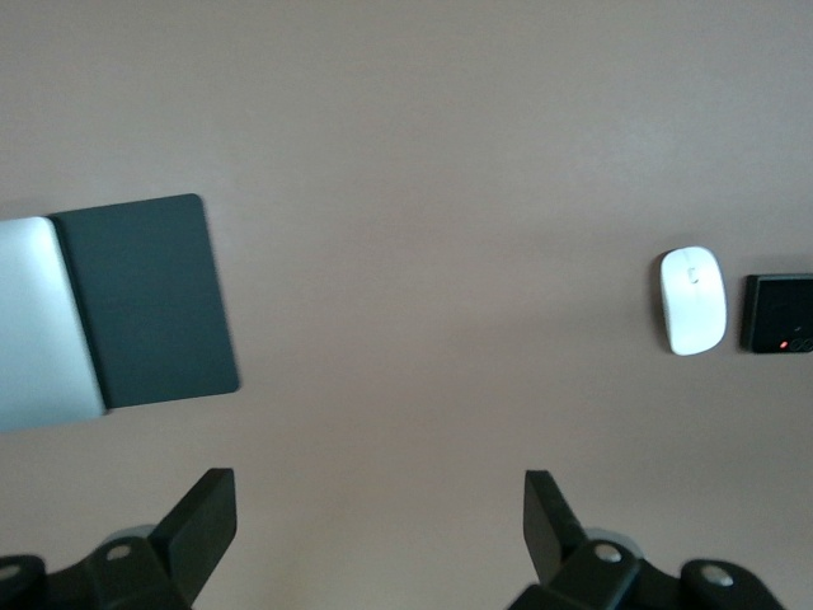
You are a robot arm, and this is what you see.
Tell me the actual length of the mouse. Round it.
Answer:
11 cm
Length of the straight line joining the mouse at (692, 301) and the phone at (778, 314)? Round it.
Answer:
11 cm
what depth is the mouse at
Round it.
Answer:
48 cm
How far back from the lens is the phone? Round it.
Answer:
51 cm
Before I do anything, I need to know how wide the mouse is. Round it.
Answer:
6 cm
